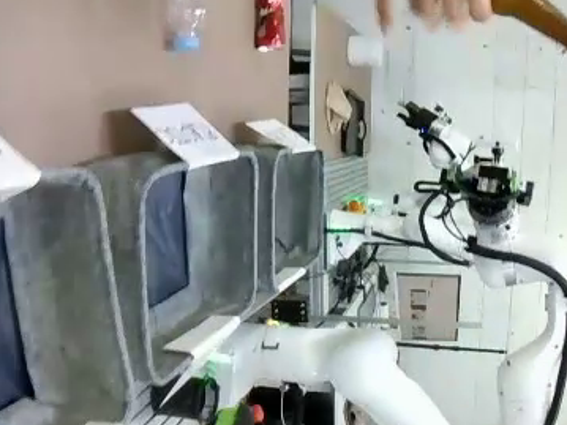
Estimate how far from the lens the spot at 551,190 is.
Estimated at 330.8 centimetres.
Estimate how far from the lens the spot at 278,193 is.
Estimated at 112.0 centimetres.
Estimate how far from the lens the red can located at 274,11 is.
Estimated at 99.2 centimetres.
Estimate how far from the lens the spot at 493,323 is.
Estimated at 358.7 centimetres.
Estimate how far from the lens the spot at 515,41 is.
Estimated at 324.6 centimetres.
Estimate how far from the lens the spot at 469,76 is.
Estimated at 337.9 centimetres.
